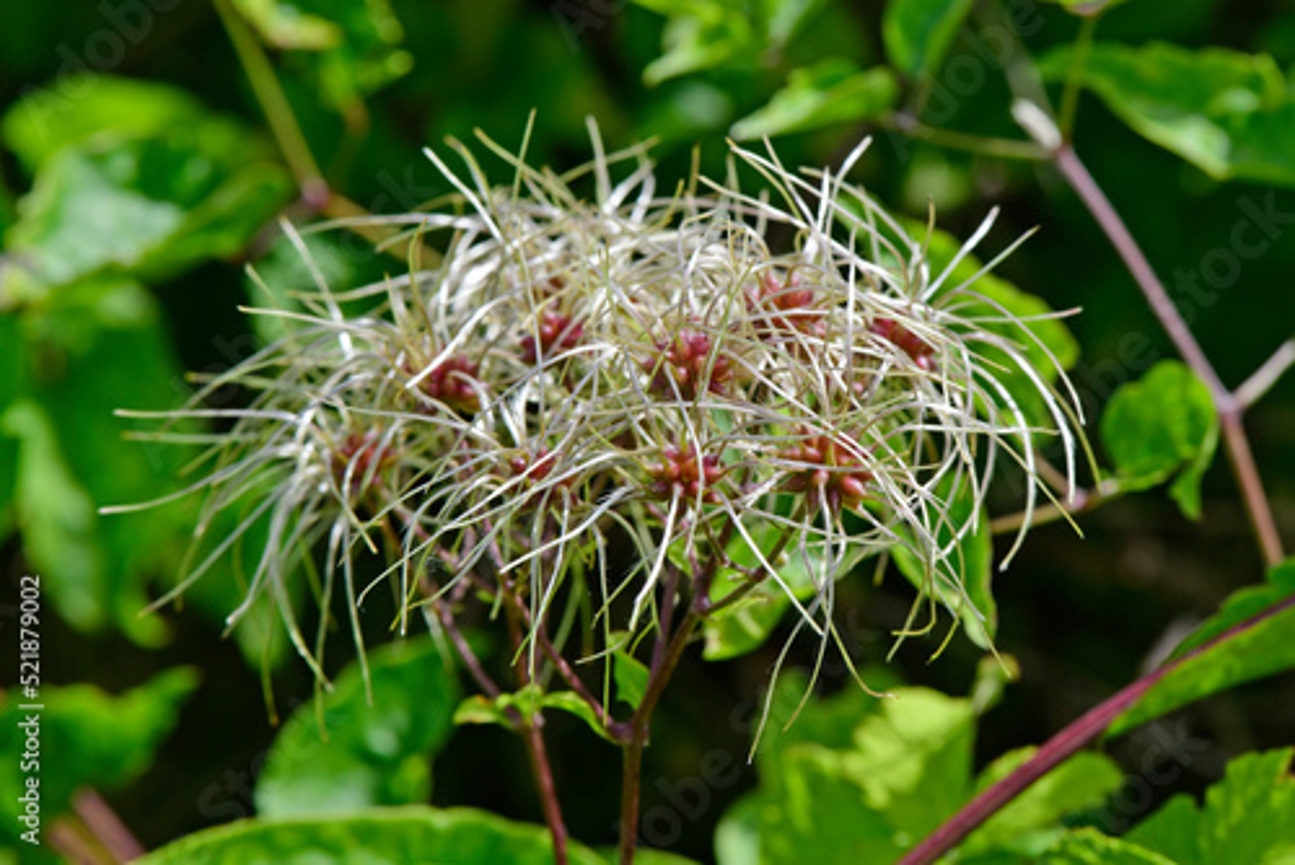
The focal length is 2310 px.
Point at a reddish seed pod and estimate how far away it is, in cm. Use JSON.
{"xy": [827, 472], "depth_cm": 19.4}
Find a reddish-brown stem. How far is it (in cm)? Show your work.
Position in the image: (1184, 350)
Opposite edges: (1065, 143), (1283, 552)
Span in pixels = √((1283 − 1065)² + (552 − 143)²) = 463 px
Physical span ≈ 5.0 cm
Distance = focal length × physical span / span in pixels = 2310 × 5.0 / 463 = 24.9 cm
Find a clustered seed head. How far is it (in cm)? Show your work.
Position in the image: (635, 394)
Opposite edges: (200, 418), (1055, 371)
Span in pixels = √((1055 − 200)² + (418 − 371)²) = 856 px
Physical span ≈ 7.6 cm
Distance = focal length × physical span / span in pixels = 2310 × 7.6 / 856 = 20.5 cm
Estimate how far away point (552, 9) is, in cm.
34.0
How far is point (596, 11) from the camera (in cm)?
33.7
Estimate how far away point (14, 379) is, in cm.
30.0
